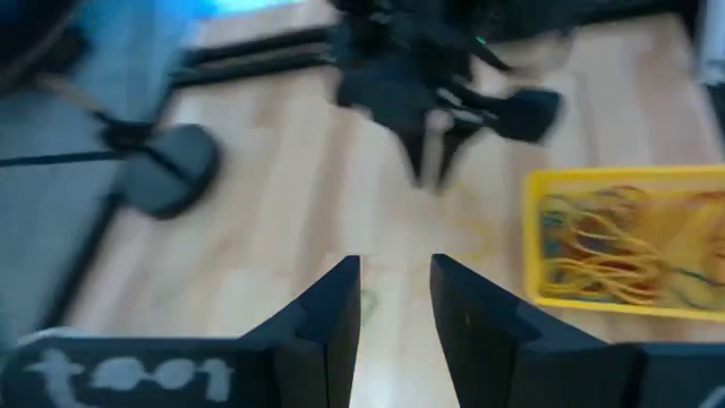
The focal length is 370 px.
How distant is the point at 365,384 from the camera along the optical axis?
0.326 meters

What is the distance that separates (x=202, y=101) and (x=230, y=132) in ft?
0.361

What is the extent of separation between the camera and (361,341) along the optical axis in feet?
1.129

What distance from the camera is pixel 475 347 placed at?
75 millimetres

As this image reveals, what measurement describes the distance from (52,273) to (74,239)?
0.170ft

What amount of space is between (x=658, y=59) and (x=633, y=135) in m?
0.102

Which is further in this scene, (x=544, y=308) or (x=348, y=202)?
(x=348, y=202)

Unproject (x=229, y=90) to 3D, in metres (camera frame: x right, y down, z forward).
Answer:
(-0.219, -0.190, 0.590)

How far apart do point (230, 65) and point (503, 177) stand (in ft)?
1.526

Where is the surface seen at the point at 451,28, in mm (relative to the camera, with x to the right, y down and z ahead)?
(59, -123, 250)

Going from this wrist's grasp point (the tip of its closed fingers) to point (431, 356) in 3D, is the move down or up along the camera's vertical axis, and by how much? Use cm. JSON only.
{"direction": "down", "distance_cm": 11.1}

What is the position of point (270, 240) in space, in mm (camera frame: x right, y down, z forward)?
(-111, 38, 429)

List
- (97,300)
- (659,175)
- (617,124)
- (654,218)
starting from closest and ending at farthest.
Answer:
(659,175)
(654,218)
(617,124)
(97,300)

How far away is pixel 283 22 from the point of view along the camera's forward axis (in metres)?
0.604

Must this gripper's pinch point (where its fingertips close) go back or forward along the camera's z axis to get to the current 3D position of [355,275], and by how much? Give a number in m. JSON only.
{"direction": "back", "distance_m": 0.019}

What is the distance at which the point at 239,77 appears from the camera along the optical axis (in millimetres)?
596

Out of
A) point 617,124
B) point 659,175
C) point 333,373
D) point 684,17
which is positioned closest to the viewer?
point 333,373

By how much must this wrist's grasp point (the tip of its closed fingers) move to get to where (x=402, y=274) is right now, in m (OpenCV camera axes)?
(0.027, 0.047, 0.252)

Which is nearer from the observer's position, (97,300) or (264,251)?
(264,251)

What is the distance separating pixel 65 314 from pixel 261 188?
1.009 feet

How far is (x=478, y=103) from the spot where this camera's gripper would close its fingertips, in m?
0.202

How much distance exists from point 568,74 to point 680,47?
10.8 centimetres

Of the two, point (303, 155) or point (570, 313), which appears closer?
point (570, 313)

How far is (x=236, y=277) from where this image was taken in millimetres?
421

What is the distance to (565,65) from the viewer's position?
0.414 metres

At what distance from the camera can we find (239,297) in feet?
1.333

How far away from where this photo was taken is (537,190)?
12.04 inches
